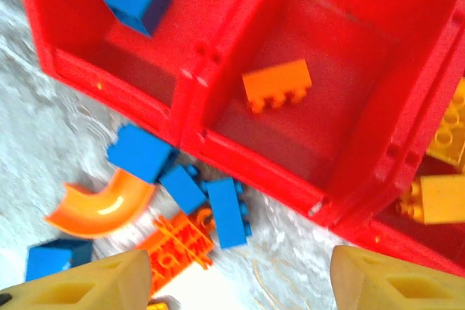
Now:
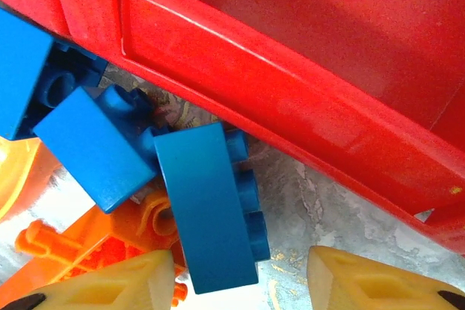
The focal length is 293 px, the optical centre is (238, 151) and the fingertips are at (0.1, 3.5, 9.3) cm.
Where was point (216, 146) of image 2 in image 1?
[230, 187]
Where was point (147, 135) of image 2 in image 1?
[203, 183]
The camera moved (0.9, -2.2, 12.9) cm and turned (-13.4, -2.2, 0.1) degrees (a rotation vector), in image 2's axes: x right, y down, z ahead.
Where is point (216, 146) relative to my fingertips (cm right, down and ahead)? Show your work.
In image 1: (230, 187)
Lens distortion: small
With the camera's turn undone = (230, 187) rotated by (13.4, 2.2, -0.1) degrees = (241, 118)
Parallax in y = 118 − 146 = -28 px
Pixels from centre = 118 − 151 = -33 px
Depth = (focal length × move down − pixels from centre × move ahead) / parallax = (293 × (-2.2) − (-33) × 12.9) / (-28) = (-644.6 − (-425.7)) / (-28) = -218.9 / (-28) = 7.8 cm
Right of the camera = (x − centre x) × depth / focal length = (216 − 238) × 7.8 / 293 = -0.6 cm
Down from the camera = (y − centre y) × depth / focal length = (146 − 151) × 7.8 / 293 = -0.1 cm
Offset = (right, down, depth) − fingertips = (-0.6, -0.1, 7.8) − (0.1, 3.5, 9.3) = (-0.7, -3.6, -1.5) cm
Between the fingers? no
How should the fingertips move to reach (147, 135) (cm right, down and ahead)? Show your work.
In image 1: (203, 183)
Lens distortion: small
With the camera's turn undone = (203, 183) rotated by (13.4, 2.2, -0.1) degrees = (214, 114)
Parallax in x = 214 − 147 = 67 px
Pixels from centre = 214 − 238 = -24 px
Depth = (focal length × move right − pixels from centre × move ahead) / parallax = (293 × 0.9 − (-24) × 12.9) / 67 = (263.7 − (-309.6)) / 67 = 573.3 / 67 = 8.6 cm
Right of the camera = (x − centre x) × depth / focal length = (147 − 238) × 8.6 / 293 = -2.7 cm
Down from the camera = (y − centre y) × depth / focal length = (135 − 151) × 8.6 / 293 = -0.5 cm
Offset = (right, down, depth) − fingertips = (-2.7, -0.5, 8.6) − (0.1, 3.5, 9.3) = (-2.8, -4.0, -0.7) cm
Between the fingers? no
